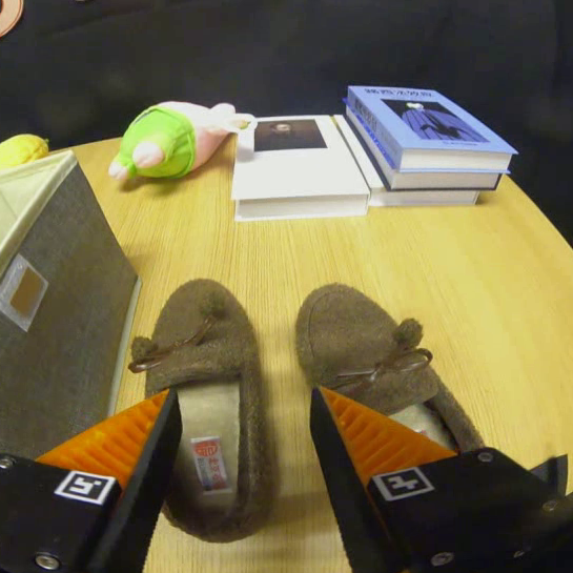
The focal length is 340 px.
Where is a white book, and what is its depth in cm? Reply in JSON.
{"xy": [294, 169], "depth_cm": 42.6}
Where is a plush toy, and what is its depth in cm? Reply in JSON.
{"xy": [178, 132], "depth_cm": 41.6}
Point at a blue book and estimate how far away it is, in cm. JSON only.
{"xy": [430, 136], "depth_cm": 34.2}
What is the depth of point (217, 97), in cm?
67.0
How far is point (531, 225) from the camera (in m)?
0.341
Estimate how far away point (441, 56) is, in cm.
54.8
